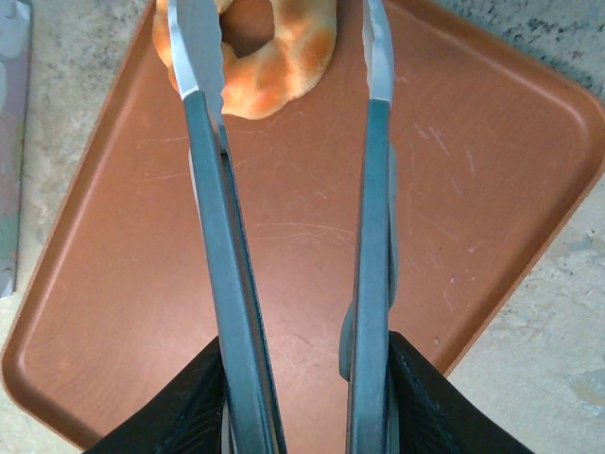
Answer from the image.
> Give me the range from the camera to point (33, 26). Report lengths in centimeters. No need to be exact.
25
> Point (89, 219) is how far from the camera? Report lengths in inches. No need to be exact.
10
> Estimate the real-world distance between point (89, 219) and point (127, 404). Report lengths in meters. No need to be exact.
0.14
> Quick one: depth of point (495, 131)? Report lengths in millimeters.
207
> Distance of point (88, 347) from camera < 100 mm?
no
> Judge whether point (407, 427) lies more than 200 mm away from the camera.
no
